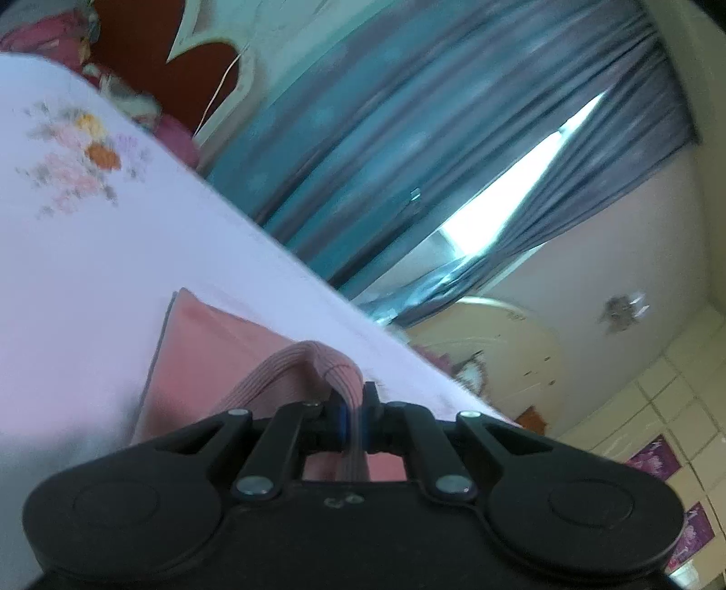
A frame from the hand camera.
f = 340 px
Tell me which of the point at (260,301) and the point at (476,76) sits nearer to the lens.
Answer: the point at (260,301)
hey which is further back, the point at (489,81) or the point at (564,437)
Answer: the point at (564,437)
Depth reading at the point at (191,164)? (Unit: centimeters)
Answer: about 110.3 cm
please estimate depth for the point at (408,223)
(Unit: centimeters)
Answer: about 135.4 cm
